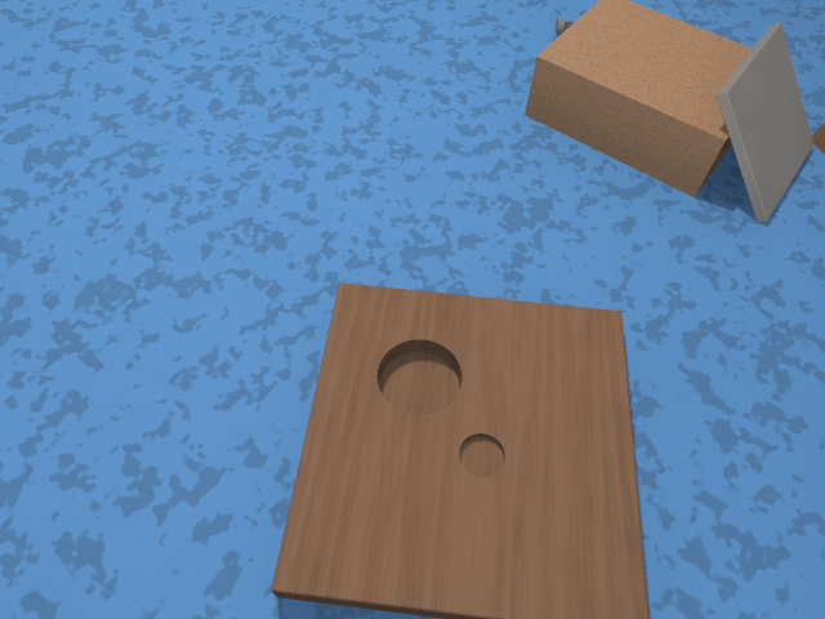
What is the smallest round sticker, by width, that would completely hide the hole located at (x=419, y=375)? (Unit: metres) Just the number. 0.034
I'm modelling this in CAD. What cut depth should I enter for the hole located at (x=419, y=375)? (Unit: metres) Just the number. 0.011
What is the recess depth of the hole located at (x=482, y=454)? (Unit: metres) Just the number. 0.004
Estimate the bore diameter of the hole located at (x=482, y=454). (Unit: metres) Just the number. 0.017
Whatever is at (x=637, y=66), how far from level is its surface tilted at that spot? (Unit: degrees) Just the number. 0
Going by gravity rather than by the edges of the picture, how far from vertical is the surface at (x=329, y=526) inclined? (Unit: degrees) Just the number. 90
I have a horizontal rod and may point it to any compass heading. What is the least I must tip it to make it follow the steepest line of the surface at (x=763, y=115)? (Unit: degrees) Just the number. 50
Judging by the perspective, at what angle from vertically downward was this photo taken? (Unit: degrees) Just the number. 34
